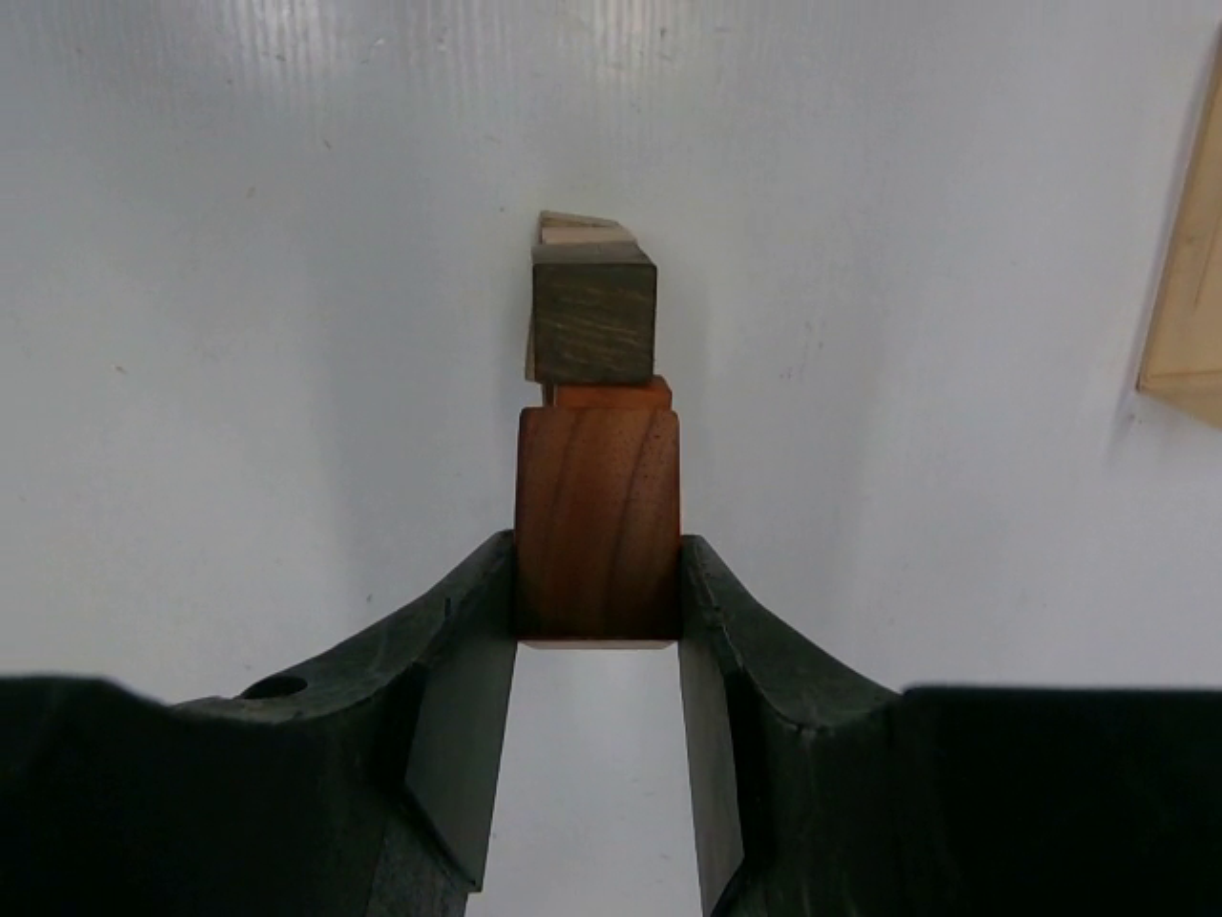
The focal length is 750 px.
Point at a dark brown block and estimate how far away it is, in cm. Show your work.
Location: (596, 287)
Endpoints: (534, 311), (654, 316)
Size in pixels = sqrt((654 - 534)^2 + (316 - 311)^2) = 120 px
Physical size: about 2.9 cm
Distance = focal length * physical size / size in pixels = 750 * 2.9 / 120 = 18.1 cm
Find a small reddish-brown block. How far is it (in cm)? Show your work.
Location: (596, 526)
Endpoints: (597, 407), (597, 639)
Size in pixels = 639 - 407 = 232 px
Physical size: about 4.1 cm
Distance = focal length * physical size / size in pixels = 750 * 4.1 / 232 = 13.3 cm
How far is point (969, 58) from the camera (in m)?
0.280
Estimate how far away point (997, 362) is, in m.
0.332
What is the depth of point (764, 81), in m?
0.276
